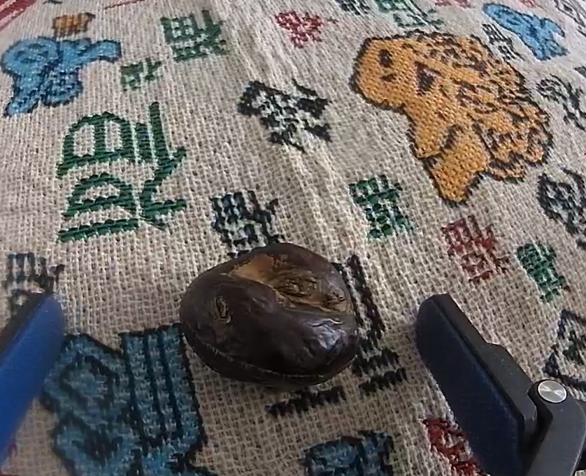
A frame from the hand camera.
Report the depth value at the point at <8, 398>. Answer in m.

0.072m

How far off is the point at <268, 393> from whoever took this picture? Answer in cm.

10.8cm

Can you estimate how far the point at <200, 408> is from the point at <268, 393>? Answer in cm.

1.8cm

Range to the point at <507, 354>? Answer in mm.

84mm

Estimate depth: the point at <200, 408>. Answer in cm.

10.3cm

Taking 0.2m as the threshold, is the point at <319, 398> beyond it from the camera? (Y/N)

N

